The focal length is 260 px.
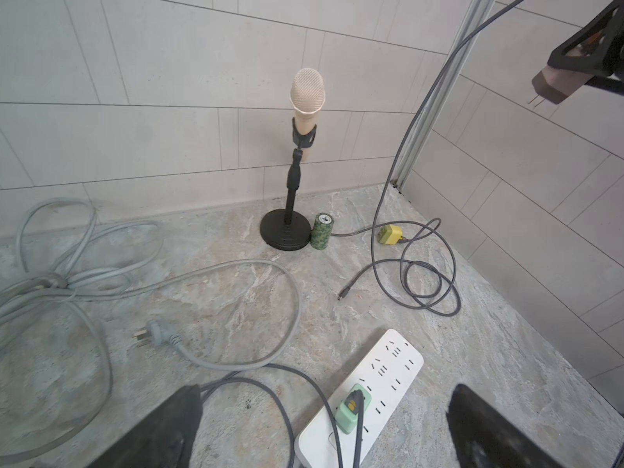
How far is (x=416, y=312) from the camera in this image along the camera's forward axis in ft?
1.618

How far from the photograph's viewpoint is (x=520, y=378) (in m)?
0.438

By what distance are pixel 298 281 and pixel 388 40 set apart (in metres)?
0.495

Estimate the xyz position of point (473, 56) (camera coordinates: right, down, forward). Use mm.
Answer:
(380, -389, 614)

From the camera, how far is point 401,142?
748 mm

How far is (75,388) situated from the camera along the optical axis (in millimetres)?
321

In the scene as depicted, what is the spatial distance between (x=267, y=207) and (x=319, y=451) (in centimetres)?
44.8

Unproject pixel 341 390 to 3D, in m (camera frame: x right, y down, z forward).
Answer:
(0.041, 0.204, 0.351)

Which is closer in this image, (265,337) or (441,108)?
(265,337)

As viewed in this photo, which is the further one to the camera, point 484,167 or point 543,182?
point 484,167

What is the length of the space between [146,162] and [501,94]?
2.468 ft

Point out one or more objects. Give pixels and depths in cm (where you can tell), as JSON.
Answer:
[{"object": "brown plug adapter", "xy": [553, 86]}, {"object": "green charger", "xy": [353, 408], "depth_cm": 28.4}, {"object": "white power strip", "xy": [397, 361], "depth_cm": 38.9}]

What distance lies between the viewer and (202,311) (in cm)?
41.7

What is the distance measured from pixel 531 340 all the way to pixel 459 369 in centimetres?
20.4

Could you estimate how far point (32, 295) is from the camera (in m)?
0.376

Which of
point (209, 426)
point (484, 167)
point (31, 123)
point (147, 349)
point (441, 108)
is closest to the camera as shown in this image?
point (209, 426)

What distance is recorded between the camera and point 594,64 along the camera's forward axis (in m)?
0.264

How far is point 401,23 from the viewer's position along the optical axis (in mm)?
535
